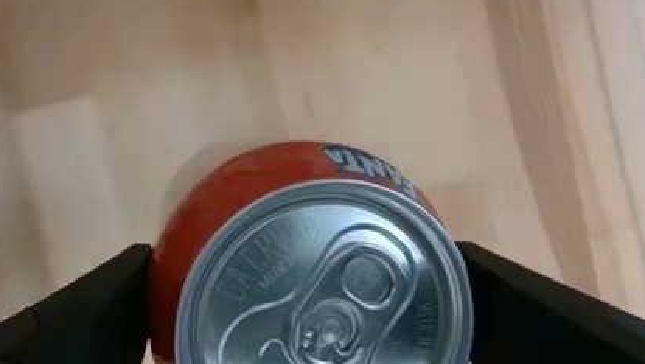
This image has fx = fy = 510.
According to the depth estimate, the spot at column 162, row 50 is 24.4 cm from the camera.
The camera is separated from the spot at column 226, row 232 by 8.8 cm.
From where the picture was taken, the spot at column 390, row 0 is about 25.5 cm away.
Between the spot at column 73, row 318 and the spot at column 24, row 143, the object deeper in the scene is the spot at column 24, row 143.
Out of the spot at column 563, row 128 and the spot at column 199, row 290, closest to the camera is the spot at column 199, row 290.
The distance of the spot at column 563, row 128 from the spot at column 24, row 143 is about 27.6 cm.
